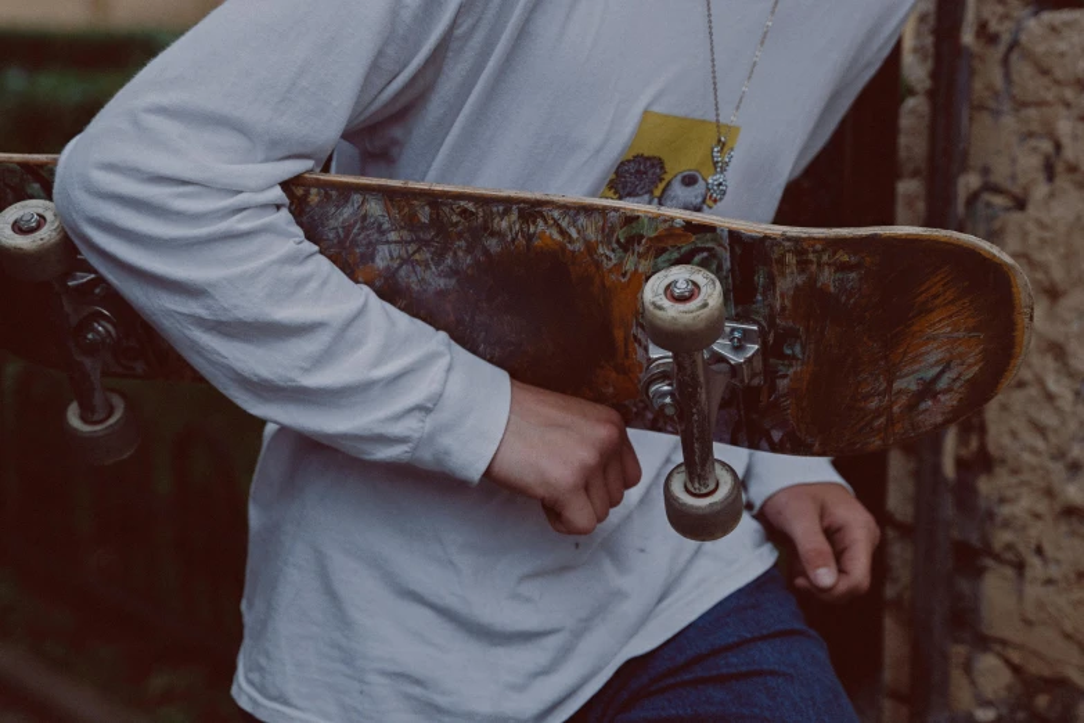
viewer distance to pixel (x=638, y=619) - 1.41 m
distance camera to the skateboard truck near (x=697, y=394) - 1.18 m
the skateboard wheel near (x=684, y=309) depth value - 1.10 m
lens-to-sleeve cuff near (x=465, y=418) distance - 1.29 m
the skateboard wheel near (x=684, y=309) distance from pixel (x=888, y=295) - 0.23 m
